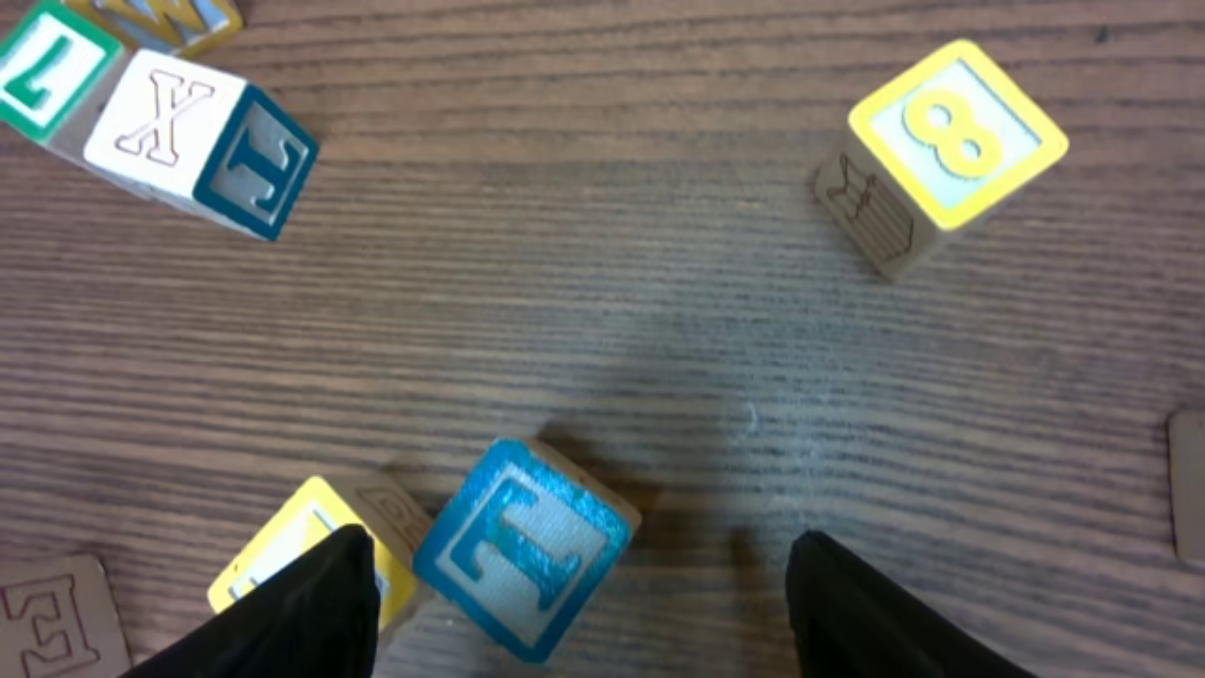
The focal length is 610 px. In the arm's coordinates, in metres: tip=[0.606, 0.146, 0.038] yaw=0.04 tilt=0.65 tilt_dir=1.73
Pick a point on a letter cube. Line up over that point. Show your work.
Letter cube: pixel (533, 530)
Where the gripper would land: (599, 556)
Error right in the picture ~ -0.011 m
Error up in the picture ~ 0.003 m
Picture right, in the arm's axes = (cos(yaw), sin(yaw)) = (cos(0.04), sin(0.04)) = (0.999, 0.040)
Picture up, in the arm's axes = (-sin(yaw), cos(yaw)) = (-0.040, 0.999)
Move = error right * picture right + error up * picture up = -0.011 * (0.999, 0.040) + 0.003 * (-0.040, 0.999) = (-0.011, 0.003) m
Target = tip + move = (0.606, 0.146) + (-0.011, 0.003) = (0.595, 0.149) m
Distance to move = sqrt((-0.011)**2 + 0.003**2) = 0.011 m
Lined up already (within 0.02 m)? 0.011 < 0.02, so yes
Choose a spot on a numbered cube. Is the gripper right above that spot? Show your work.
Numbered cube: pixel (955, 138)
Where the gripper would land: (599, 556)
Error right in the picture ~ 0.063 m
Error up in the picture ~ 0.072 m
Picture right, in the arm's axes = (cos(yaw), sin(yaw)) = (cos(0.04), sin(0.04)) = (0.999, 0.040)
Picture up, in the arm's axes = (-sin(yaw), cos(yaw)) = (-0.040, 0.999)
Move = error right * picture right + error up * picture up = 0.063 * (0.999, 0.040) + 0.072 * (-0.040, 0.999) = (0.060, 0.074) m
Target = tip + move = (0.606, 0.146) + (0.060, 0.074) = (0.666, 0.220) m
Distance to move = sqrt(0.060**2 + 0.074**2) = 0.095 m
Lined up (within 0.02 m)? 0.095 >= 0.02, so no
